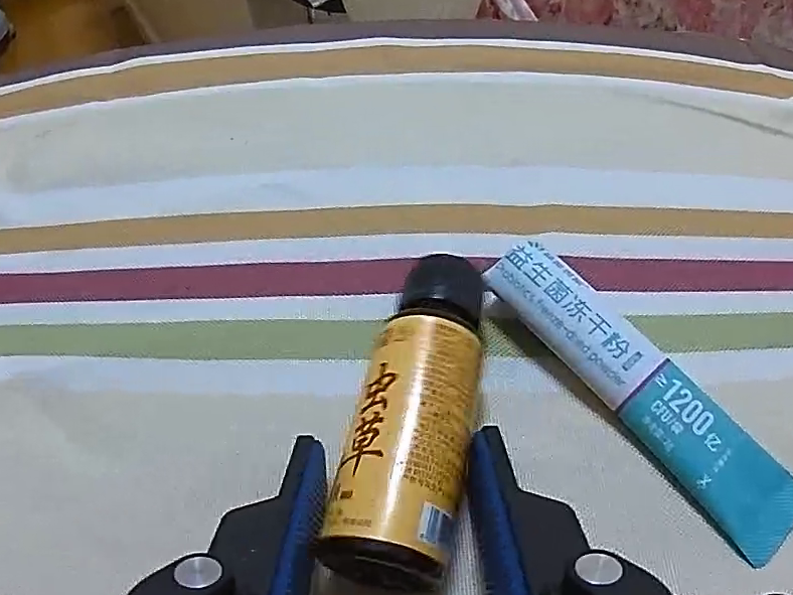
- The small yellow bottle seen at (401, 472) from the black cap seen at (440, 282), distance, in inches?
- about 1.8 inches
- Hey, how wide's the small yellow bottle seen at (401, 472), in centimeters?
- about 2.2 centimeters
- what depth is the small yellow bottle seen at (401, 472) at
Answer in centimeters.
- about 10.4 centimeters
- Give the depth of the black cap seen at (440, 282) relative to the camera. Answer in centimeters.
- about 13.4 centimeters
